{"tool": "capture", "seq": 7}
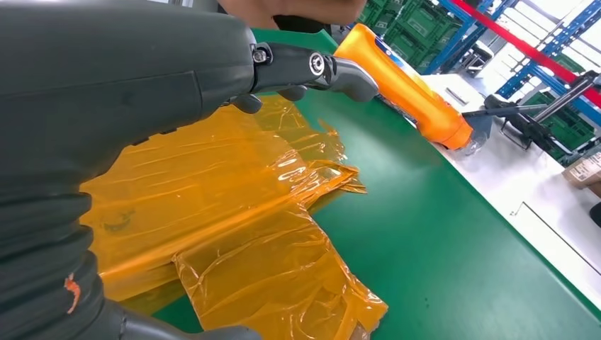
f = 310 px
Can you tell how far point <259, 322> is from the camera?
Around 213mm
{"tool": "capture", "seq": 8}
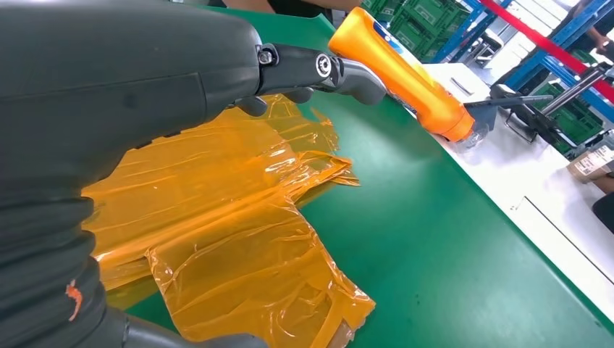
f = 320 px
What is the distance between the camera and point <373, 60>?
Around 486mm
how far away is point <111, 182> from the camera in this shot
Around 229mm
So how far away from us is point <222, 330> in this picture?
Around 200mm
